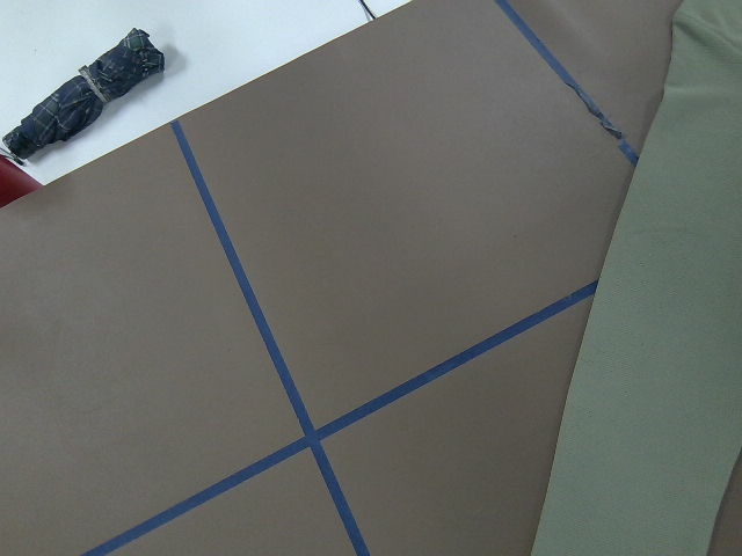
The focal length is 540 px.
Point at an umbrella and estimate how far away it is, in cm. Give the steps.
Position in the image: (73, 107)
Edges: (69, 80), (96, 116)
Size in the image = sqrt((96 - 69)^2 + (116 - 80)^2) = 45 px
Actual size: about 5.9 cm
Distance from the camera = focal length * actual size / size in the image = 540 * 5.9 / 45 = 70.8 cm
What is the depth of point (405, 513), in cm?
45.1
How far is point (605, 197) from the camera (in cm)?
52.4
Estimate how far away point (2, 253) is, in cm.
59.5
